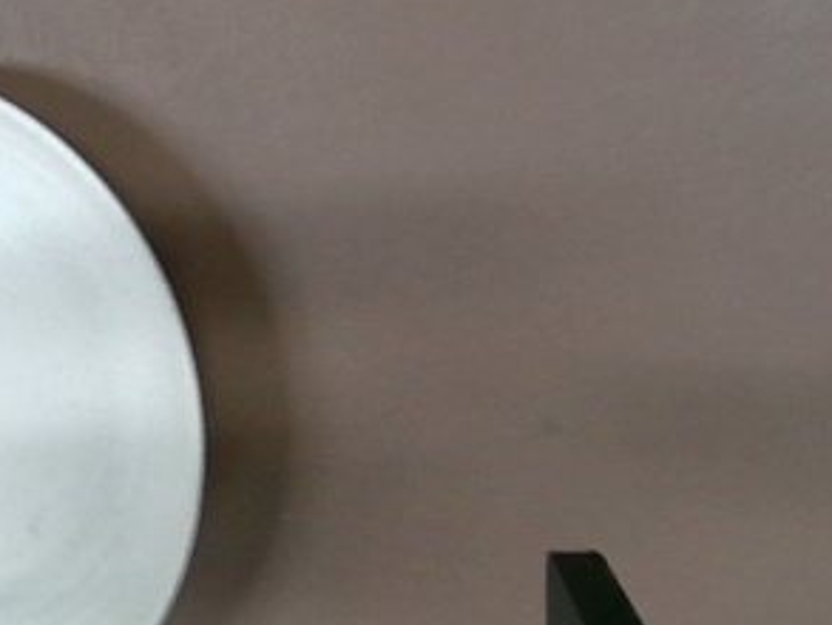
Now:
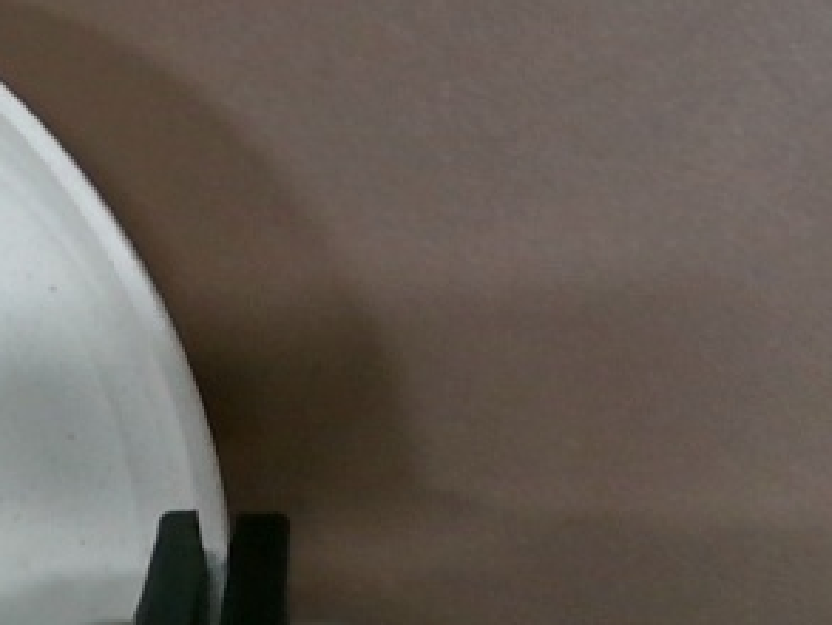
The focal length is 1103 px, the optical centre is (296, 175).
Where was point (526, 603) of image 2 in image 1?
[312, 410]
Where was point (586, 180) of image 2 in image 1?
[361, 179]
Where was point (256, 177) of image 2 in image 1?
[177, 159]
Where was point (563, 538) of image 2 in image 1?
[334, 376]
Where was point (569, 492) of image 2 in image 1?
[339, 352]
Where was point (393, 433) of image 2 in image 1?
[246, 312]
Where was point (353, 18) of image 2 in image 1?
[238, 71]
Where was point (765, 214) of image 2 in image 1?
[453, 208]
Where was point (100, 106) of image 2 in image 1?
[87, 107]
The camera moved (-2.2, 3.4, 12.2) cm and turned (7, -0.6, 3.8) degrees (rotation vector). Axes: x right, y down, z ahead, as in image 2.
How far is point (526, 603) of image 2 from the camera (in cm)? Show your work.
Same point in image 1: (312, 410)
Lens distortion: small
With the camera's turn undone = (312, 410) rotated by (-7, 0.6, -3.8) degrees = (345, 553)
Disparity in x = 345 - 526 = -181 px
Pixels from centre = 345 - 296 = 49 px
Depth = (focal length × move right - pixels from centre × move ahead) / disparity = (1103 × (-2.2) - 49 × 12.2) / (-181) = (-2426.6 - 597.8) / (-181) = -3024.4 / (-181) = 16.7 cm
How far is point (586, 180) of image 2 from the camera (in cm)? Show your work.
Same point in image 1: (361, 179)
Lens distortion: small
With the camera's turn undone = (361, 179) rotated by (-7, 0.6, -3.8) degrees = (378, 310)
Disparity in x = 378 - 586 = -208 px
Pixels from centre = 378 - 296 = 82 px
Depth = (focal length × move right - pixels from centre × move ahead) / disparity = (1103 × (-2.2) - 82 × 12.2) / (-208) = (-2426.6 - 1000.4) / (-208) = -3427 / (-208) = 16.5 cm
